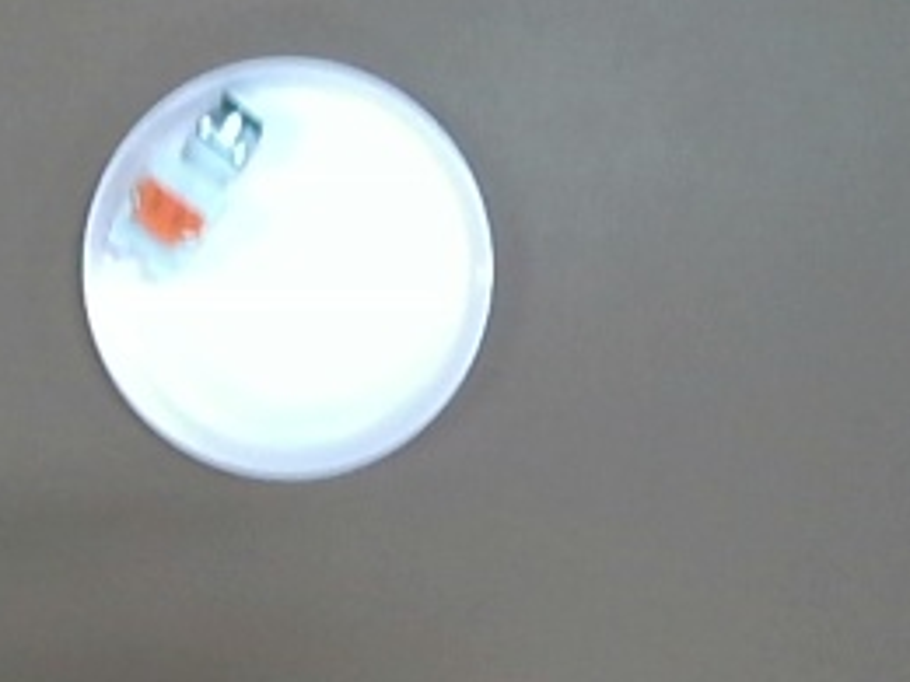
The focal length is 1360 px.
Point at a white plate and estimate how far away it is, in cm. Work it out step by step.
Pixel: (299, 344)
Edge pixels: (288, 61), (288, 477)
Size in pixels = 477 - 61 = 416 px
Actual size ≈ 18.6 cm
Distance from the camera = focal length × actual size / size in pixels = 1360 × 18.6 / 416 = 60.8 cm
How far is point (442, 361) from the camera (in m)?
0.621
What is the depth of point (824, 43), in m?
0.611
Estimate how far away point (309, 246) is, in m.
0.617
